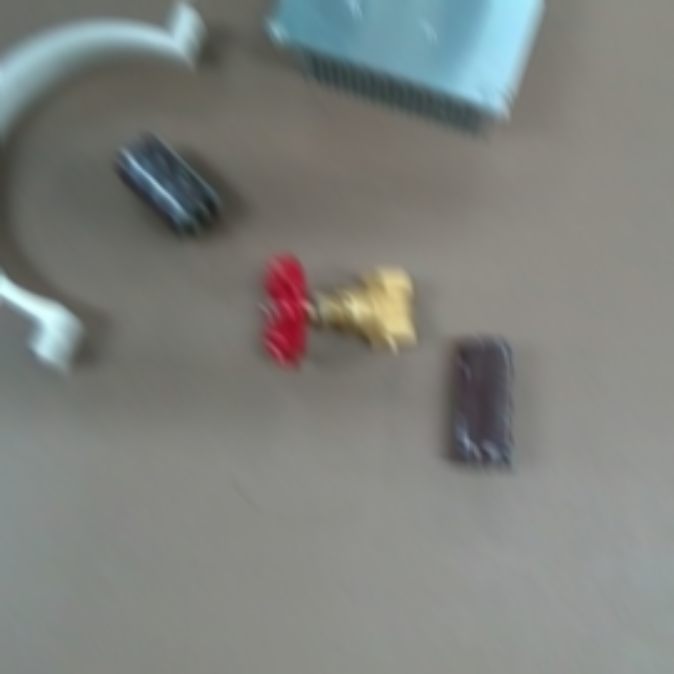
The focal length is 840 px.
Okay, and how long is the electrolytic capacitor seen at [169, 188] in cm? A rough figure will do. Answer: 5 centimeters
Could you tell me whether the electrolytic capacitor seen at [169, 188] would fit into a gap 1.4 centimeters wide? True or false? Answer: False
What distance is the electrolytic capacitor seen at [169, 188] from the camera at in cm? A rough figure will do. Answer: 42 centimeters
